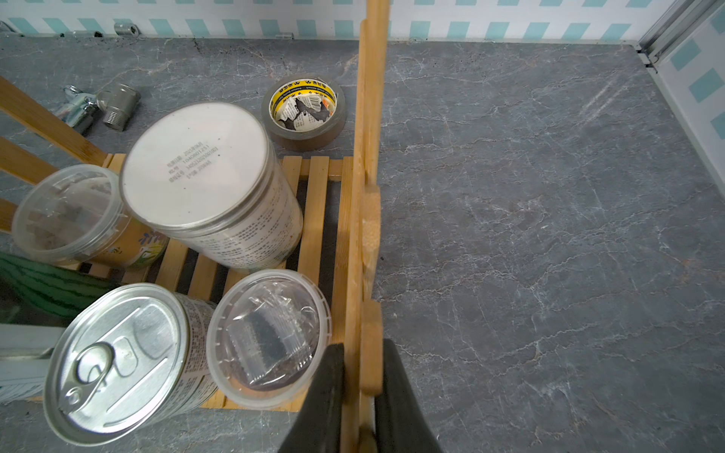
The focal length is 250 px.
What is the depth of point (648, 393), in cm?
20.3
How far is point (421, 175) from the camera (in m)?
0.29
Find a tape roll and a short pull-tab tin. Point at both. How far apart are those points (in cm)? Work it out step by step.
Tape roll: at (303, 104), depth ~ 32.2 cm
Short pull-tab tin: at (76, 393), depth ~ 13.5 cm
Difference in the image plane ~ 23.7 cm
Depth difference = 32.2 - 13.5 = 18.7 cm
Total distance = sqrt(difference in the image plane**2 + depth difference**2) = sqrt(23.7**2 + 18.7**2) = 30.2 cm
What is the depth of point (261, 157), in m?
0.15
